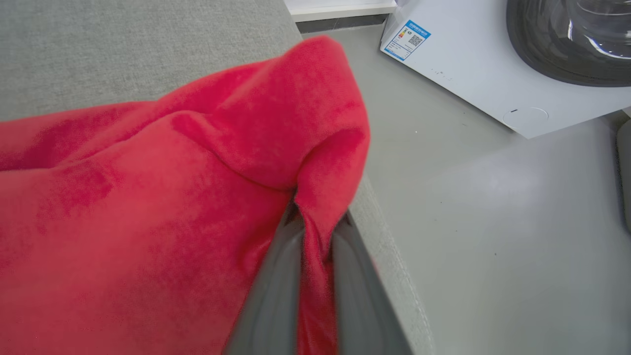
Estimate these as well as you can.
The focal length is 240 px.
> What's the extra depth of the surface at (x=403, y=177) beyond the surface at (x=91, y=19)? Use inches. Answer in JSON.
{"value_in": 17.9}
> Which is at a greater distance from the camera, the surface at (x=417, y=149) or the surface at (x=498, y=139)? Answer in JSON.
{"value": "surface at (x=498, y=139)"}
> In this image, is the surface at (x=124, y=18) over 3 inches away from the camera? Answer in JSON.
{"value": true}
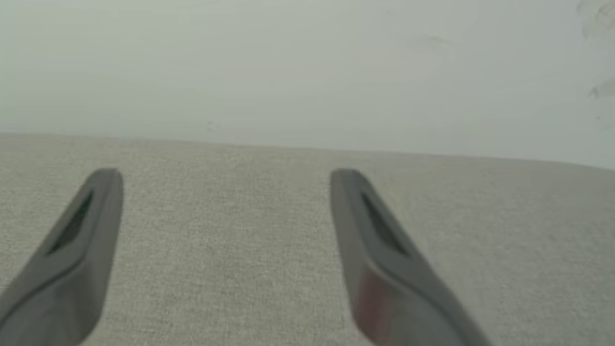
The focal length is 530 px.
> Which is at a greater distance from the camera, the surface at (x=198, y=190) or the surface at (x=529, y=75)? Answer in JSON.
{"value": "surface at (x=529, y=75)"}
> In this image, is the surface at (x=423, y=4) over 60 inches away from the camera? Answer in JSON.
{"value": false}
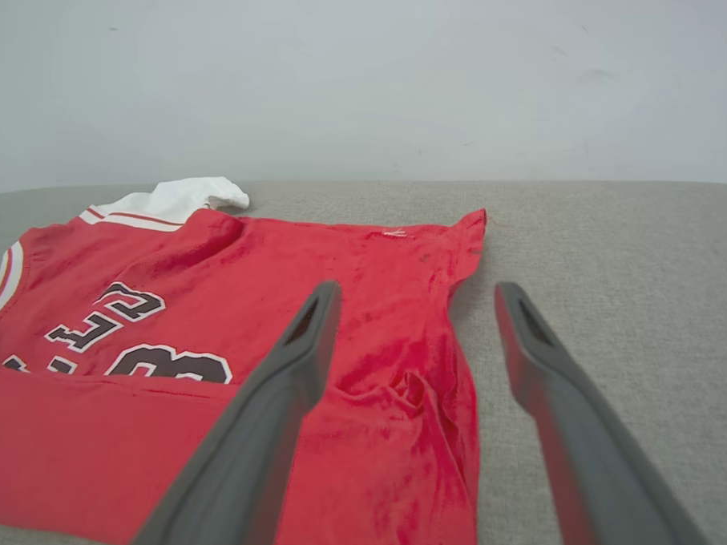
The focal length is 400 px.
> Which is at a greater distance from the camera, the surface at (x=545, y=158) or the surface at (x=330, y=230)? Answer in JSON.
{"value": "surface at (x=545, y=158)"}
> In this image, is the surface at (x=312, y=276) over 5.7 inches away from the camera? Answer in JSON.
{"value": true}
